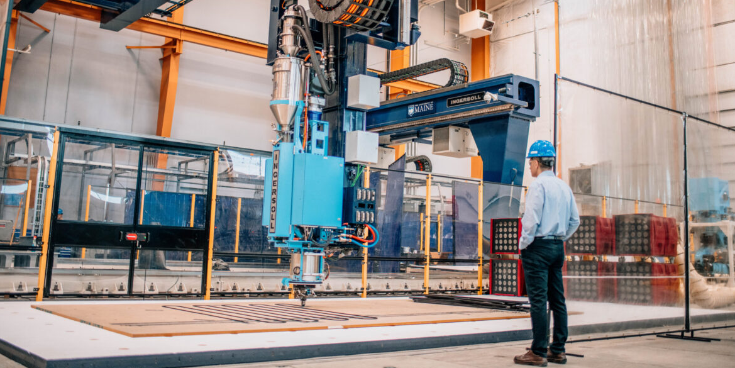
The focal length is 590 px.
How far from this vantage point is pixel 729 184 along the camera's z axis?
22.9 ft

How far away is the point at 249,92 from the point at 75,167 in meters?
8.33

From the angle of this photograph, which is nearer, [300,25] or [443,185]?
[300,25]

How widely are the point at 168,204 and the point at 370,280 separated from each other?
335 cm

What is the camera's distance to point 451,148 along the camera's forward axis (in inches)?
390

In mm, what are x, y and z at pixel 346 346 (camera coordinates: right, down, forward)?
(-155, 1178, 4262)

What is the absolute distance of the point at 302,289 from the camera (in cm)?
664

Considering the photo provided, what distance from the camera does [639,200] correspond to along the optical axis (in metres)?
5.77

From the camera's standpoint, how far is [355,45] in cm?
757

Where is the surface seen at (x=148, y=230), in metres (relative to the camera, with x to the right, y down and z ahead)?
(-2.85, 0.60, 7.62)

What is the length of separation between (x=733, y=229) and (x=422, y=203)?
5813mm

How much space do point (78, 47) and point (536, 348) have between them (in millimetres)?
12460

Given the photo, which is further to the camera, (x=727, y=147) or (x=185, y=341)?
(x=727, y=147)

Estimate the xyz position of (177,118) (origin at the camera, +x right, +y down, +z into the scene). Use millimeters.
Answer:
(-4562, -1571, 14109)

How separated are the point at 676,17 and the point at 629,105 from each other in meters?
2.30

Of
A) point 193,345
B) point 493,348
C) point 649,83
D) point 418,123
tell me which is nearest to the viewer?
point 193,345

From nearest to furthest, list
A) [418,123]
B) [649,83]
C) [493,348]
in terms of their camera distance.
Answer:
[493,348]
[649,83]
[418,123]

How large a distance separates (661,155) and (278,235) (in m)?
4.17

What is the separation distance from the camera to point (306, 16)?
23.3 feet

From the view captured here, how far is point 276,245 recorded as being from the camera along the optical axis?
22.2 feet

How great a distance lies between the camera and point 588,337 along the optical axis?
517 cm

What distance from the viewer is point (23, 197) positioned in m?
7.07

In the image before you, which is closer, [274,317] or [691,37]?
[274,317]
